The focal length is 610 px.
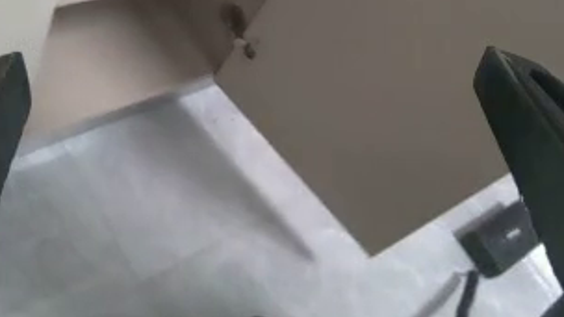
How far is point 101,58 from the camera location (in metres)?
0.927

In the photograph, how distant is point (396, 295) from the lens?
1159mm

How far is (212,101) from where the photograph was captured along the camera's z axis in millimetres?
1142

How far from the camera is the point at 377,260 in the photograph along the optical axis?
1.170 m

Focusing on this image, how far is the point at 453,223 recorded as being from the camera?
1310 millimetres

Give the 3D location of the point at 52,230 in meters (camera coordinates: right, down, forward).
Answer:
(-0.342, 0.109, 0.887)

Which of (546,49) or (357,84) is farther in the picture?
(357,84)

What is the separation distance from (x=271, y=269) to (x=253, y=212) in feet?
0.339

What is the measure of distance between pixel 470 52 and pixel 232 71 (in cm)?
40.0

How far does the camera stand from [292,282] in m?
1.062

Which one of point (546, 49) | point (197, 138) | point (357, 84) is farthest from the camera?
point (197, 138)

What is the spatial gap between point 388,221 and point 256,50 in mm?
327

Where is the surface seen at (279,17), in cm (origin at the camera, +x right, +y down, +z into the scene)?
(-0.4, -20.8, 88.4)

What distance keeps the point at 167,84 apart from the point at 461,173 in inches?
18.42

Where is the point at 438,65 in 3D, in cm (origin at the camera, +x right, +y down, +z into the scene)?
(19.3, -11.6, 76.9)

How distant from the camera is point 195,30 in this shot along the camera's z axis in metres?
1.017

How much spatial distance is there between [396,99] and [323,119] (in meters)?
0.132

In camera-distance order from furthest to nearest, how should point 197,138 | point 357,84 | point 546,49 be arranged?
1. point 197,138
2. point 357,84
3. point 546,49

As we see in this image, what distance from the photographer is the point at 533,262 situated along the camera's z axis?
4.504 ft

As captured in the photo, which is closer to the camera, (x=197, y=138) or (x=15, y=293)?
(x=15, y=293)

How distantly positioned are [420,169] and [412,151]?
0.097 ft

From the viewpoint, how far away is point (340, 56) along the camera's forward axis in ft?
2.784
